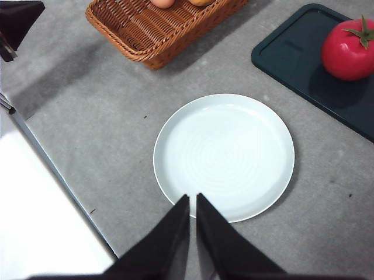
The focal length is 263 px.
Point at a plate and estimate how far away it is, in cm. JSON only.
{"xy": [223, 155], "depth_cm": 36.4}
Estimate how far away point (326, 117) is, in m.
0.36
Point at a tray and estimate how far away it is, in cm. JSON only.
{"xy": [298, 61], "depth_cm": 40.8}
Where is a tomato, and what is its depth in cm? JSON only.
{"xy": [348, 52], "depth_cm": 33.2}
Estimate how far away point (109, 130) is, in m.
0.42
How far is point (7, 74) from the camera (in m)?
0.53
